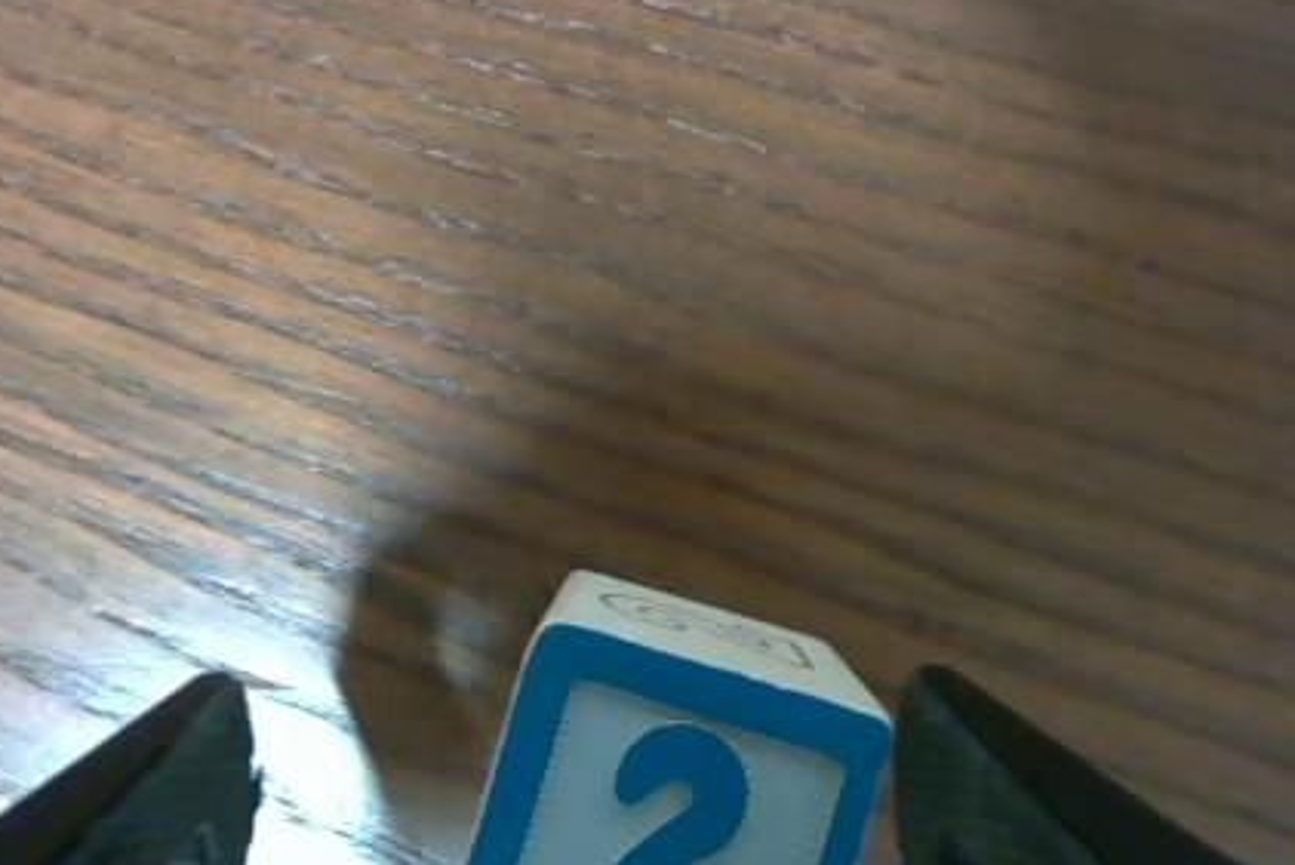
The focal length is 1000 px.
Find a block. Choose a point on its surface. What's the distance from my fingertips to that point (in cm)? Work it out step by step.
Where the fingertips would meet: at (557, 750), depth ≈ 9.5 cm
Block: at (696, 731), depth ≈ 7.9 cm
Ahead = object depth - fingertip depth = 7.9 - 9.5 = -1.6 cm
Right of the fingertips ≈ 1.1 cm
Down from the fingertips ≈ -0.7 cm
Straight-line distance = sqrt(ahead^2 + right^2 + down^2) = sqrt((-1.6)^2 + 1.1^2 + (-0.7)^2) = 2.1 cm
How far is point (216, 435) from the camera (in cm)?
11.6
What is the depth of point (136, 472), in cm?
11.7
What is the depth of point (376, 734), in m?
0.113
